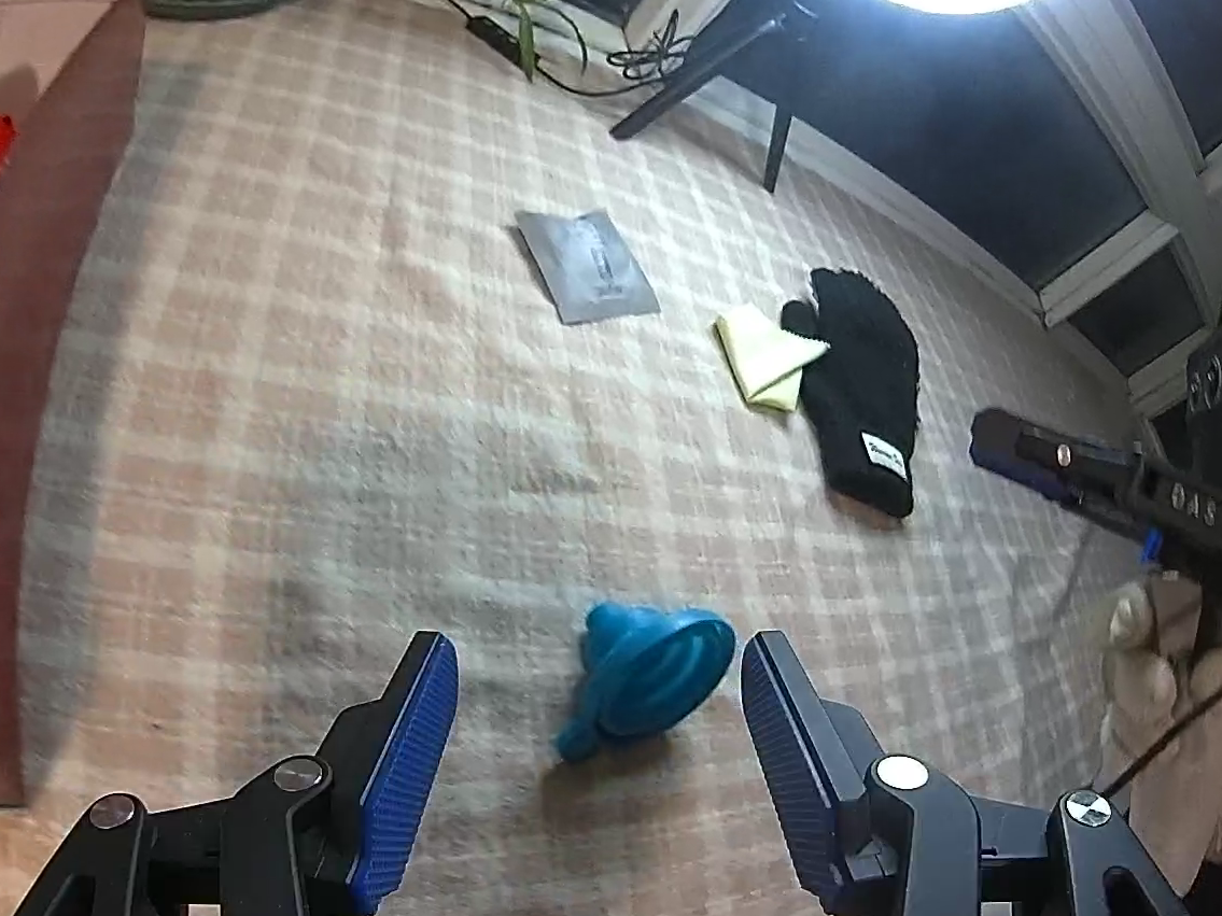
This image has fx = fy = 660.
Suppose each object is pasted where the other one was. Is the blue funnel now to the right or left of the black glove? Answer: right
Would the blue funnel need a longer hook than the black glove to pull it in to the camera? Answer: no
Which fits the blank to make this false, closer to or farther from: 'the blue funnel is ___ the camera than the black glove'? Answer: farther from
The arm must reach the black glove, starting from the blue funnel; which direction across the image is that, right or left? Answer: right
